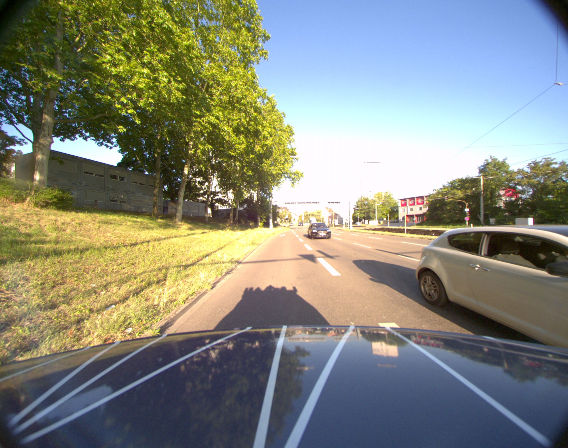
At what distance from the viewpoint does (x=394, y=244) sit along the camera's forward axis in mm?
14180

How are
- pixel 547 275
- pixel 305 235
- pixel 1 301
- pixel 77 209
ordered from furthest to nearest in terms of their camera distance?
1. pixel 305 235
2. pixel 77 209
3. pixel 1 301
4. pixel 547 275

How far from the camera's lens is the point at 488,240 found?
9.40 ft

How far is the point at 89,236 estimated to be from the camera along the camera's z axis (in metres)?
8.33

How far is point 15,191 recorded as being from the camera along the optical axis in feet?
28.5

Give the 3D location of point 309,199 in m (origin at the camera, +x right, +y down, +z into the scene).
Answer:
(5.01, -5.39, 40.77)

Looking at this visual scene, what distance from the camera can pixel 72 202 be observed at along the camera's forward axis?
1075 cm

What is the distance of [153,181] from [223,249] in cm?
2450

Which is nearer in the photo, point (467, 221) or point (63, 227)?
point (63, 227)

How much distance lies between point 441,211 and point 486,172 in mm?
16141

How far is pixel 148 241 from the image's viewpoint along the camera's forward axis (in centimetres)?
1020

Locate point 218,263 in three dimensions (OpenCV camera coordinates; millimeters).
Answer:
(-2771, 1569, 8289)

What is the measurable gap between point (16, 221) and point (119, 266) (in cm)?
509

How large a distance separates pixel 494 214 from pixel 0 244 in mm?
63417

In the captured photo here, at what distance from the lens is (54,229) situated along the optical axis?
769 centimetres

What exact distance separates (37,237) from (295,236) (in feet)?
68.1

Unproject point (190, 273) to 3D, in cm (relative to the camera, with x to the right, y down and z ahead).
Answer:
(-316, 159, 667)

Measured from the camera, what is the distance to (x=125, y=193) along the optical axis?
84.4 ft

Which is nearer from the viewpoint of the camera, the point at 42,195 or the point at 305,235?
the point at 42,195

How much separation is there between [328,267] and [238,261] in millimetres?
3877

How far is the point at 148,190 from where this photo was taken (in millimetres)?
28658

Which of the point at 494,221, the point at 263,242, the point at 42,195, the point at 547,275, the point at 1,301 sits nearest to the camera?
the point at 547,275

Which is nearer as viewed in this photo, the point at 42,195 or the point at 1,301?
the point at 1,301
